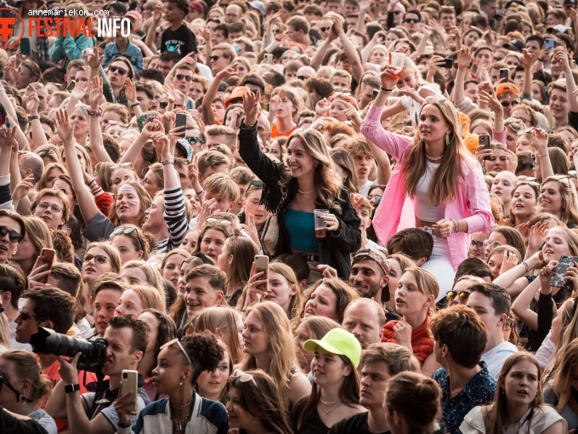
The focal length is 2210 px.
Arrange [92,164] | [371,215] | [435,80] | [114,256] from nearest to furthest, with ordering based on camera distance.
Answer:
[114,256] → [371,215] → [92,164] → [435,80]

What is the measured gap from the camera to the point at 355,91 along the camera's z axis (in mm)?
27105

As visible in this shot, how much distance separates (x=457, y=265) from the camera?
15.0 meters

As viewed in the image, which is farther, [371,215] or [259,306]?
[371,215]

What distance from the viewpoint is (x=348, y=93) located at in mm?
24528

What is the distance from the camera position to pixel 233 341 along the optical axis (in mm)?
12236

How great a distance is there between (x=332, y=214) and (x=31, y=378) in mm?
3836

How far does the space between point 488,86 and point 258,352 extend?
10001mm

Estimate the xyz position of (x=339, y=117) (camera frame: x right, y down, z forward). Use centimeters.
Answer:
(51, -101, 2239)

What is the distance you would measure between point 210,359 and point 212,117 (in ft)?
41.7

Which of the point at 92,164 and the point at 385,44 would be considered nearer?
the point at 92,164

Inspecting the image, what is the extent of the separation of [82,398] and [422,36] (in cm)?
1925

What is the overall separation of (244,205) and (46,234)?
2.07 m

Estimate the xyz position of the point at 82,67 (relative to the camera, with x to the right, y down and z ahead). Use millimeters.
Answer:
(-2448, -1765, 26139)

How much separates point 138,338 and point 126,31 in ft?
58.3

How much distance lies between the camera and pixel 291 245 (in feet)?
47.6

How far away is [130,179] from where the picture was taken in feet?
58.1

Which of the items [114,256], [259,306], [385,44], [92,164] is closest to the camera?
[259,306]

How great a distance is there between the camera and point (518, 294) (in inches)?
569

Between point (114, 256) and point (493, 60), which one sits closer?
point (114, 256)

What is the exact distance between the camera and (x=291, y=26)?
32.4 meters

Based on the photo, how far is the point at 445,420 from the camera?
10808mm

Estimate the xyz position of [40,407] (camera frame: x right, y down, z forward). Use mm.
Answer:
(-1212, 926, 10773)
